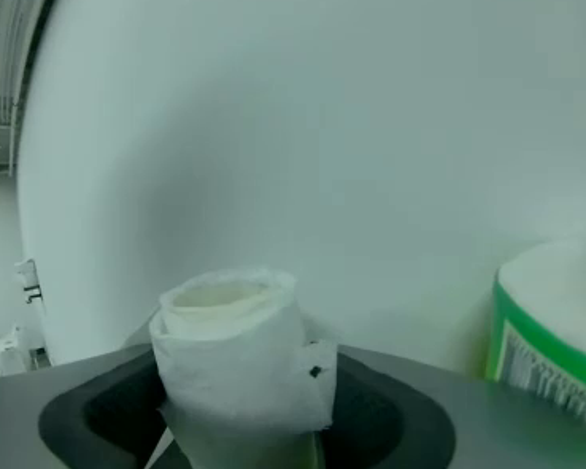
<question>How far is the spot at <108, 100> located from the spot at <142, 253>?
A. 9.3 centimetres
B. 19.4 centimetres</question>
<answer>B</answer>
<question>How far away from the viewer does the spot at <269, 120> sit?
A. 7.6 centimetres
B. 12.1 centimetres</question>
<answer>B</answer>
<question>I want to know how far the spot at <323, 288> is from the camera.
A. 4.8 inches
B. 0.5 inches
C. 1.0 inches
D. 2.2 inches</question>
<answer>A</answer>
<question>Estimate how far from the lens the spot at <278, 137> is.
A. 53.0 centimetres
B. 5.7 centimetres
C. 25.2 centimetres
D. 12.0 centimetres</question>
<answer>D</answer>
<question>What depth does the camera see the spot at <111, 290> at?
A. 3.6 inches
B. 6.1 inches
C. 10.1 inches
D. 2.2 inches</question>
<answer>C</answer>
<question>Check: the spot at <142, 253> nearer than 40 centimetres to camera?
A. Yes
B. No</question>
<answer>A</answer>
